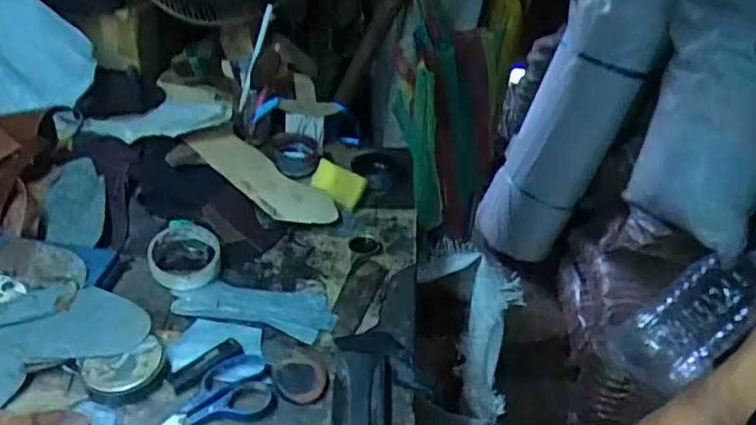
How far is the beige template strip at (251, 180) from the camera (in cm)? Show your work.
Opposite edges: (195, 133), (325, 223)
Actual size ~ 23.0 cm
Size in pixels = sqrt((325 - 195)**2 + (223 - 133)**2) = 158 px
Focal length ~ 600 px
Depth = focal length * actual size / size in pixels = 600 * 23.0 / 158 = 87.3 cm
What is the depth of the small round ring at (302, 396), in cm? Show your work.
Opposite edges: (272, 381), (328, 381)
Actual size ~ 5.6 cm
Size in pixels = 328 - 272 = 56 px
Depth = focal length * actual size / size in pixels = 600 * 5.6 / 56 = 60.0 cm
